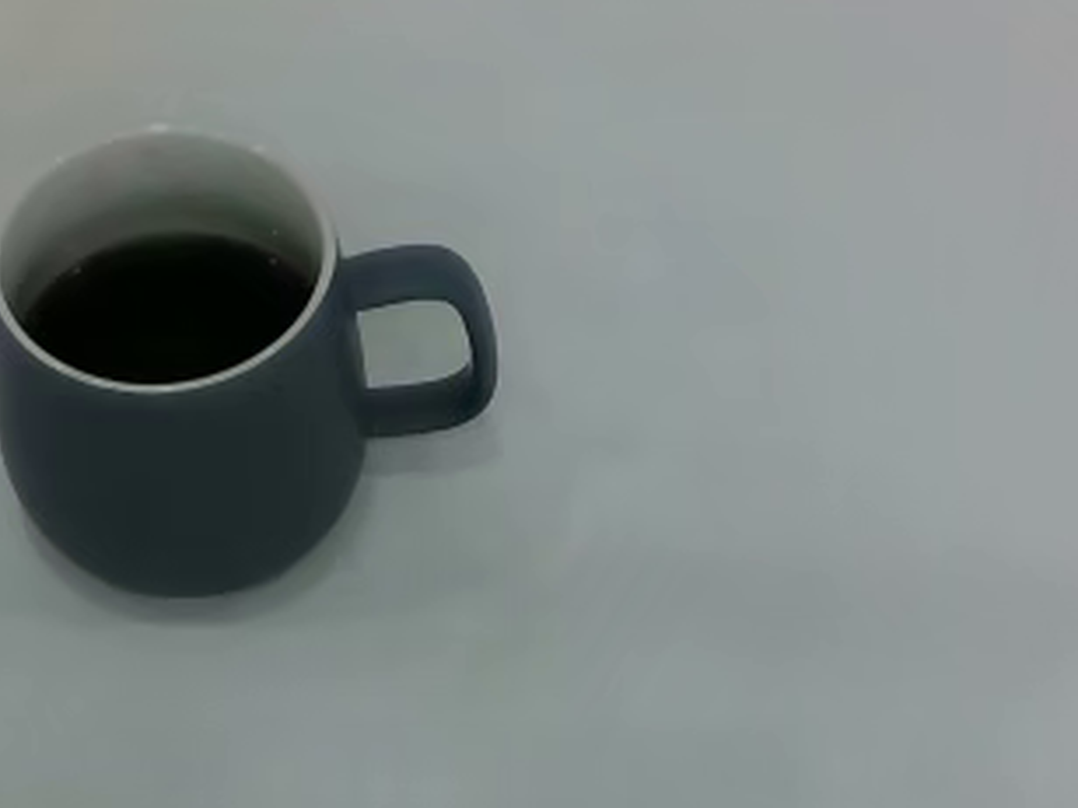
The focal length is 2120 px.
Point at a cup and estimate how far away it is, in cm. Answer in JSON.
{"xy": [176, 477], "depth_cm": 51.3}
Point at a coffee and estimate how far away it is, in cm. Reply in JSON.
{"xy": [162, 309], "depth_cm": 54.9}
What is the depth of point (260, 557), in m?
0.553
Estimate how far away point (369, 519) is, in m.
0.579
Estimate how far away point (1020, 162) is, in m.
0.649
